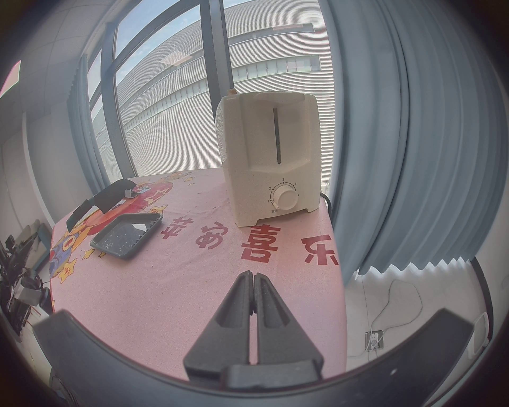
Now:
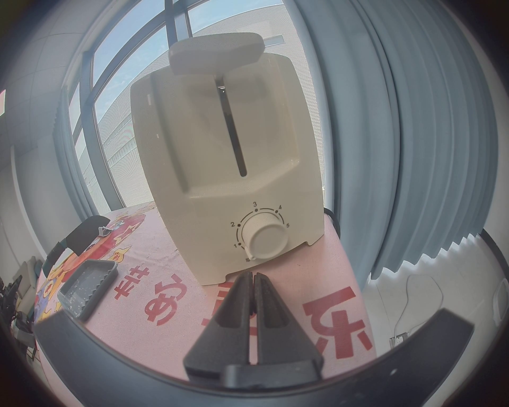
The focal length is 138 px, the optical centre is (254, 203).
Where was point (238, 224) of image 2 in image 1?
[273, 189]
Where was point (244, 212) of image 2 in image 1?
[276, 182]
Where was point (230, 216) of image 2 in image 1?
[269, 183]
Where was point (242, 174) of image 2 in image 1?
[278, 162]
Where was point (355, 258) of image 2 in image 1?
[346, 250]
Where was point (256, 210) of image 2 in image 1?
[283, 182]
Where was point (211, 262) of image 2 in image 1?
[251, 210]
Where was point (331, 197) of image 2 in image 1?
[333, 191]
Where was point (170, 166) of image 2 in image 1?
[243, 151]
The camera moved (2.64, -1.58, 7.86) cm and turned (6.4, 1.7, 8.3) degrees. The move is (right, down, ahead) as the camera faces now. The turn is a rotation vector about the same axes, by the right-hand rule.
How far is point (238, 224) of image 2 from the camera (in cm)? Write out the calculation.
Same point in image 1: (273, 189)
Lens distortion: small
Without the rotation = (273, 189) rotated by (-6.4, -1.7, -8.3) degrees = (268, 202)
Disparity in x = 268 - 238 = 30 px
Pixels from centre = 268 - 254 = 14 px
Depth = (focal length * move right - pixels from centre * move ahead) / disparity = (138 * 2.64 - 14 * 7.86) / 30 = (364.32 - 110.04) / 30 = 254.28 / 30 = 8.5 cm
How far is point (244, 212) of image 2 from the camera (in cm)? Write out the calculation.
Same point in image 1: (276, 182)
Lens distortion: small
Without the rotation = (276, 182) rotated by (-6.4, -1.7, -8.3) degrees = (269, 195)
Disparity in x = 269 - 244 = 25 px
Pixels from centre = 269 - 254 = 15 px
Depth = (focal length * move right - pixels from centre * move ahead) / disparity = (138 * 2.64 - 15 * 7.86) / 25 = (364.32 - 117.9) / 25 = 246.42 / 25 = 9.9 cm
